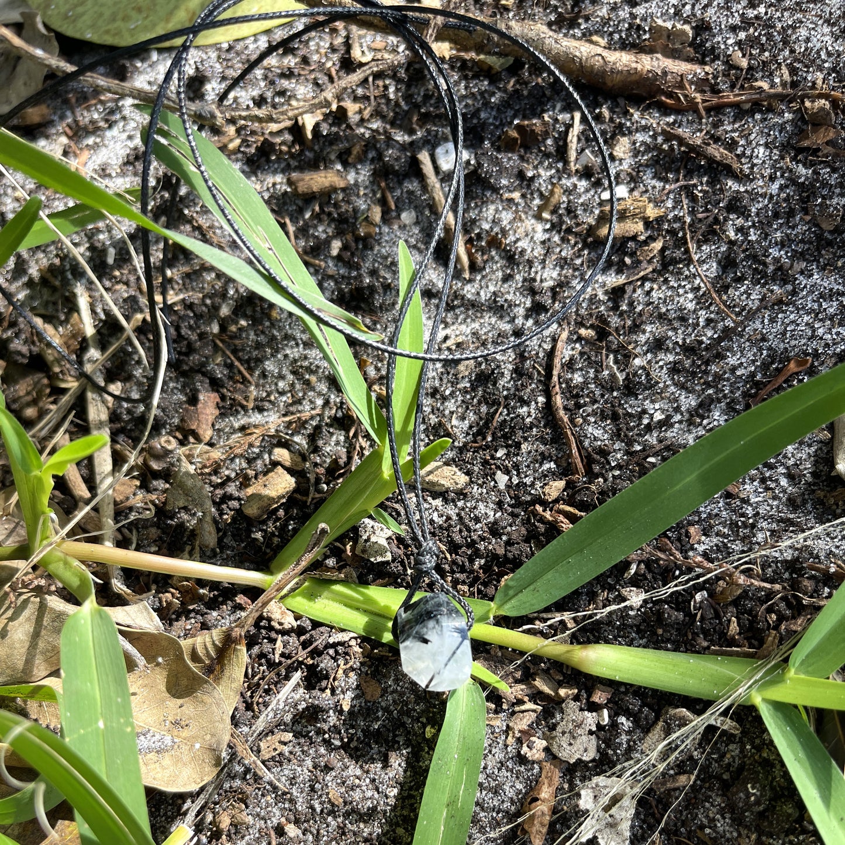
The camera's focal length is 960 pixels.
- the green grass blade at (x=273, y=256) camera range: 0.189 m
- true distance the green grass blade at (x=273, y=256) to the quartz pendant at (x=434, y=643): 0.080 m
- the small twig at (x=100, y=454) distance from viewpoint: 0.208 m
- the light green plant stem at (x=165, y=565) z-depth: 0.194 m
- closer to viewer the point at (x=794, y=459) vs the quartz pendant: the quartz pendant
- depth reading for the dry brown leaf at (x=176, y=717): 0.188 m
